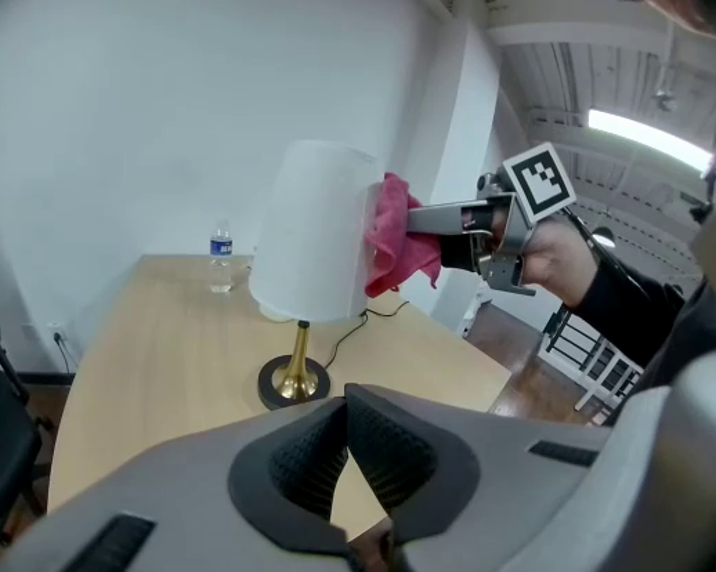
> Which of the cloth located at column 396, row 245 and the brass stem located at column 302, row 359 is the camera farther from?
the brass stem
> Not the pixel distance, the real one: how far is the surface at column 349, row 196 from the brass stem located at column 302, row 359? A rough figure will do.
26 cm
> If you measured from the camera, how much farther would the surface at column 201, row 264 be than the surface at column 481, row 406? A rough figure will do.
28 cm
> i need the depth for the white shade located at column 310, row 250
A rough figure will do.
19 cm
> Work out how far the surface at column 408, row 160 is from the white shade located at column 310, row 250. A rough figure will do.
132 cm
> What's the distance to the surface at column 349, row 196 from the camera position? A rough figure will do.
18 cm
